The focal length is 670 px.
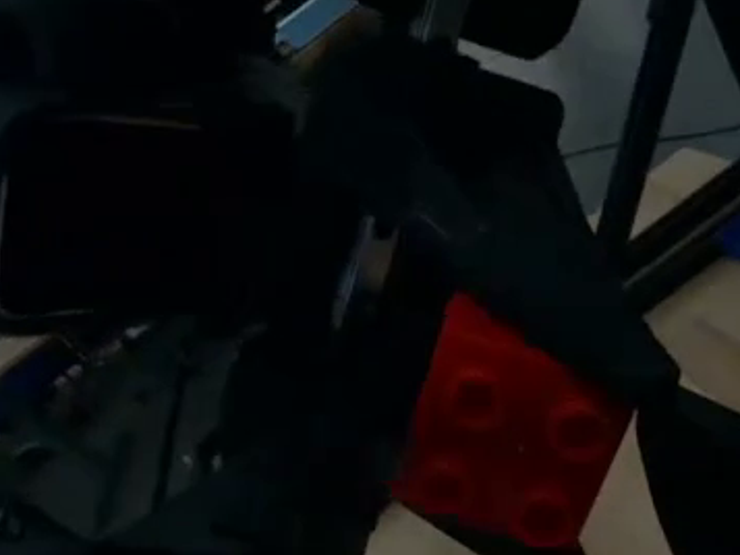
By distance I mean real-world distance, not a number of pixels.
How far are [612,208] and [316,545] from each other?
1.609 ft

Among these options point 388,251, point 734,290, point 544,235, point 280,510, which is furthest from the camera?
point 734,290

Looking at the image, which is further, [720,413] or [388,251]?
[388,251]

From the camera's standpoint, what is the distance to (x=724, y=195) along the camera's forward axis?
1.853ft

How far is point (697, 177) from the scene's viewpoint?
0.634 metres

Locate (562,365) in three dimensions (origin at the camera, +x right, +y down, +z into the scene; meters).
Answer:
(0.030, 0.013, 0.100)

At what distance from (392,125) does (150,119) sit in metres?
0.054

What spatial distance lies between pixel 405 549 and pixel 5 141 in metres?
0.459

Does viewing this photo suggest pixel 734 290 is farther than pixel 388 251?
Yes

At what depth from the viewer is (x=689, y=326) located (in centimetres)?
49.6

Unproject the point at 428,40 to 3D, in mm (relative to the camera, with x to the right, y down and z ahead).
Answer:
(13, -51, 145)

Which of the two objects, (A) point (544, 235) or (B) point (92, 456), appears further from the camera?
(B) point (92, 456)

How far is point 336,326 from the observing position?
168 millimetres

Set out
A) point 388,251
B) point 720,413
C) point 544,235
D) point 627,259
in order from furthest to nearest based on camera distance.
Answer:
point 627,259 → point 388,251 → point 544,235 → point 720,413

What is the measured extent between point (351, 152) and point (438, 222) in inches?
0.95

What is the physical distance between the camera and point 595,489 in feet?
0.330

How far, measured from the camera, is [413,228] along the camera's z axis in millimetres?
122

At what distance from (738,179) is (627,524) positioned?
34.0 centimetres

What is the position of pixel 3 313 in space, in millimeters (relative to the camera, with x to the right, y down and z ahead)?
(-70, 7, 139)

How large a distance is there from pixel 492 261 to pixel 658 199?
0.606m

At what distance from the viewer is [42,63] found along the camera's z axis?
0.143 meters

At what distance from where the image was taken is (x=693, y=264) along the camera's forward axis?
538mm

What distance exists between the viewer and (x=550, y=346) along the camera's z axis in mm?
100
